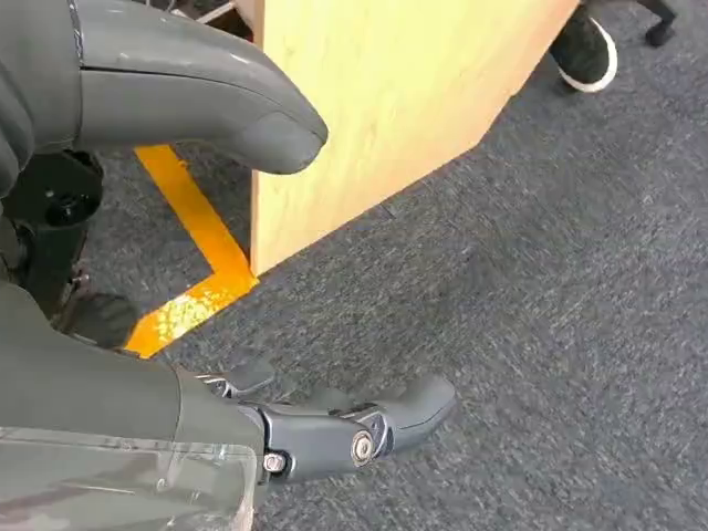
Give an estimate of the distance between the point at [501, 199] and the grey carpet seen at [576, 277]. Roughly is fine.
=> 8 inches
From this vantage point, how far off is the grey carpet seen at [576, 277]? Roughly is fine.
=> 36 inches
distance from the point at [165, 329] to the point at [566, 146]? Roughly is fine.
=> 34 inches
What distance separates the point at [663, 229] from the point at [401, 120]? Roughly is fine.
=> 26 inches
Now find how far the point at [631, 221] is from the point at [148, 158]. Roughly is fine.
=> 37 inches
